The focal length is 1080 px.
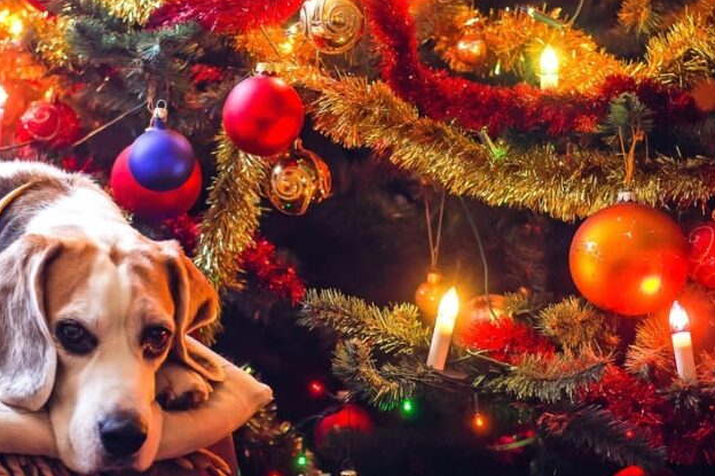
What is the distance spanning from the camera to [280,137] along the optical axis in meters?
2.04

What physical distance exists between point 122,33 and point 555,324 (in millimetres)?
1074

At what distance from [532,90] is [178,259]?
2.60 feet

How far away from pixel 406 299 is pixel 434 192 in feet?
1.26

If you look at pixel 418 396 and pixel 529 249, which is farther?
pixel 529 249

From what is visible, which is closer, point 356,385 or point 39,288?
point 39,288

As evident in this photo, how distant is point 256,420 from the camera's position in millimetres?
2323

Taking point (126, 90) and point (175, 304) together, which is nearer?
point (175, 304)

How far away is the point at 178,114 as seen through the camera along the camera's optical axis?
2.33m

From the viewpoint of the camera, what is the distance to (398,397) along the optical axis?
2.12 metres

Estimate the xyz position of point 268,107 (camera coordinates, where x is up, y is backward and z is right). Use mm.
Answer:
(243, -2002, -165)

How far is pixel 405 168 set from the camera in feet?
7.43

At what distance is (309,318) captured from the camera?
2.23m

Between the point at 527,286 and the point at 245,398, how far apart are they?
3.30ft

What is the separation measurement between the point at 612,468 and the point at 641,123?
0.67 m

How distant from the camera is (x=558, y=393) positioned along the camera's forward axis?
1.99 meters

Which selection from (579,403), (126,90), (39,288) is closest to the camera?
(39,288)

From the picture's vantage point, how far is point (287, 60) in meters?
2.27

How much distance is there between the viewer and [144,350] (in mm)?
1706

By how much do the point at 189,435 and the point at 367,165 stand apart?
1.26 metres

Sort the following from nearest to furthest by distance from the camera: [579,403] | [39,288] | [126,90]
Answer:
[39,288] < [579,403] < [126,90]

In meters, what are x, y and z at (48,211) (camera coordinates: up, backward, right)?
(0.05, -1.92, -0.56)

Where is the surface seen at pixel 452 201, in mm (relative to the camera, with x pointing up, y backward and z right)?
(90, -2676, 231)
